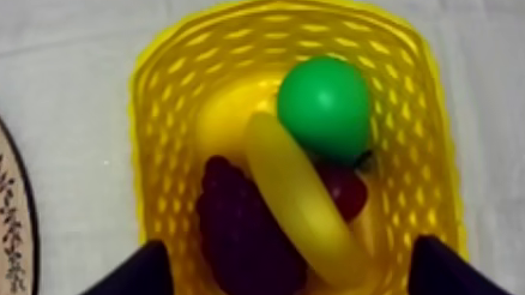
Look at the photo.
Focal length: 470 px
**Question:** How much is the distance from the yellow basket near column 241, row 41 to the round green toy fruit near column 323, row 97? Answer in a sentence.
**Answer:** The yellow basket near column 241, row 41 and the round green toy fruit near column 323, row 97 sit about 0.066 metres from each other.

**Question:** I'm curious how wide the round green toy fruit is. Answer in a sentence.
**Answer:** The width across the round green toy fruit works out to 0.065 metres.

